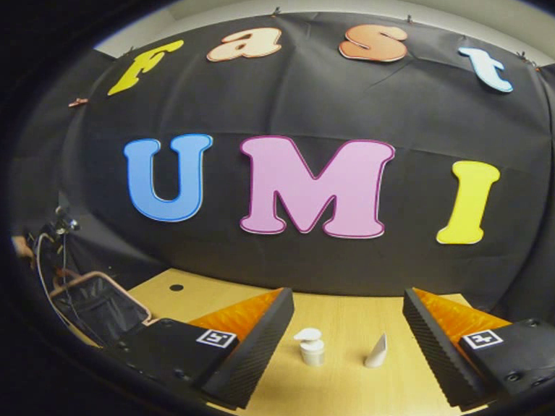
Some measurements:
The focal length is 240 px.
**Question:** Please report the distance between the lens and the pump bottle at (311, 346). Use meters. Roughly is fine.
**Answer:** 0.37 meters

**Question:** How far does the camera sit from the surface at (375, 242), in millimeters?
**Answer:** 563 millimeters

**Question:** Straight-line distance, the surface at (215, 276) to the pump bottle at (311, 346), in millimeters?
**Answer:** 483 millimeters

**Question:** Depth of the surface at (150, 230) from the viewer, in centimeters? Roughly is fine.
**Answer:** 69 centimeters

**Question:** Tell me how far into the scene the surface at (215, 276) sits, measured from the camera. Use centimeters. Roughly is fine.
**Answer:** 77 centimeters

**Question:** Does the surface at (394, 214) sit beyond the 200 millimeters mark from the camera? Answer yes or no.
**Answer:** yes

